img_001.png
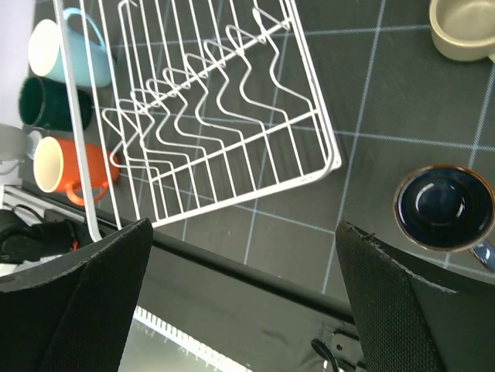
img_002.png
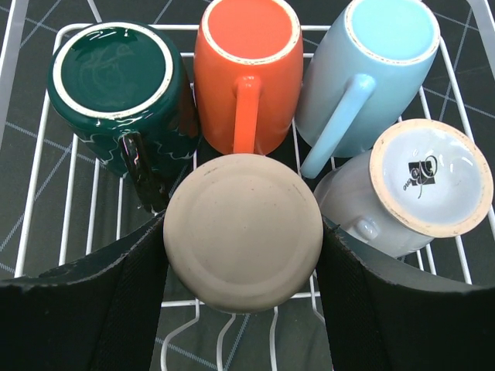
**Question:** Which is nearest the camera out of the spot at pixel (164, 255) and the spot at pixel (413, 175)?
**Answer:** the spot at pixel (164, 255)

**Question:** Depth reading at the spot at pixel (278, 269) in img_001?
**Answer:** 0.366m

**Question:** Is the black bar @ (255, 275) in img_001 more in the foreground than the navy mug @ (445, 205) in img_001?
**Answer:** nope

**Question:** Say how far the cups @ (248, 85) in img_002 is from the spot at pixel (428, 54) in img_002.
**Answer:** 0.105m

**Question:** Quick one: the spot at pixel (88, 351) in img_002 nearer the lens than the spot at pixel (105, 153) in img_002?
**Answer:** yep

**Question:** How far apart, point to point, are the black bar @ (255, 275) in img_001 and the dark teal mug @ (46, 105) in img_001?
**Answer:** 0.439m

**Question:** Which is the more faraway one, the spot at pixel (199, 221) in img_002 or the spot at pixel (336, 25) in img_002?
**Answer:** the spot at pixel (336, 25) in img_002

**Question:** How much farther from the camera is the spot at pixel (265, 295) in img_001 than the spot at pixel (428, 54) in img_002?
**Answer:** 0.200m

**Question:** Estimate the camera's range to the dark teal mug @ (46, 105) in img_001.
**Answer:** 0.499m

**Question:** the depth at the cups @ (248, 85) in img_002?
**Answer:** 0.171m

